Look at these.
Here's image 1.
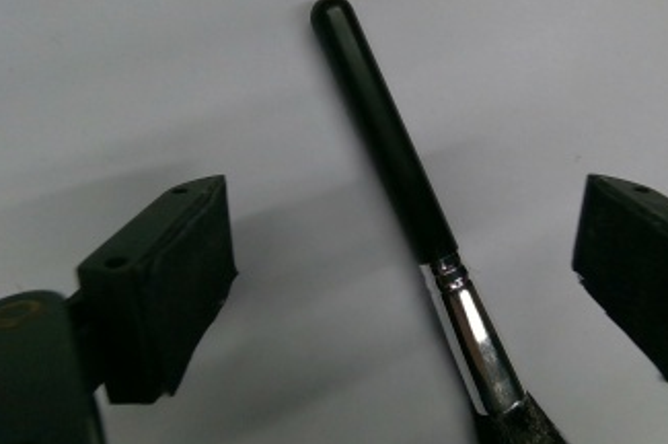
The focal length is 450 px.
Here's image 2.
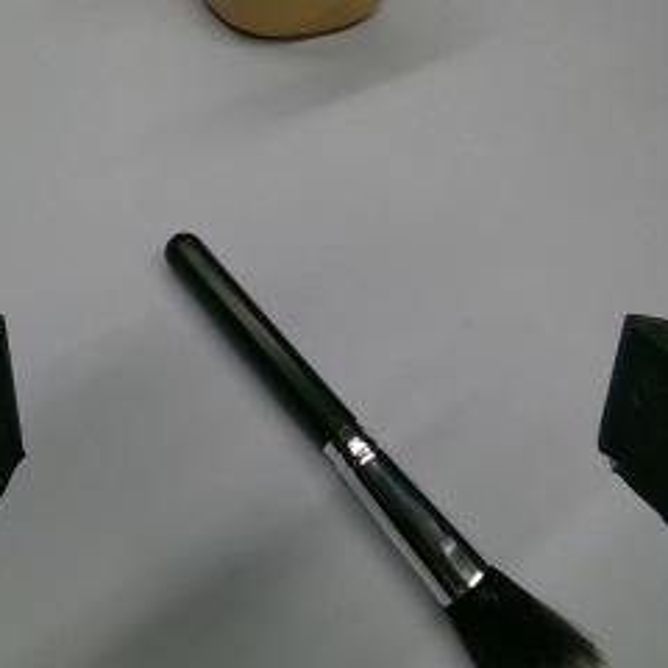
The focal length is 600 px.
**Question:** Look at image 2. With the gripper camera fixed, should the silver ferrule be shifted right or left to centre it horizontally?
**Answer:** left

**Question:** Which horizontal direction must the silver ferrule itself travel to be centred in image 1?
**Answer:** left

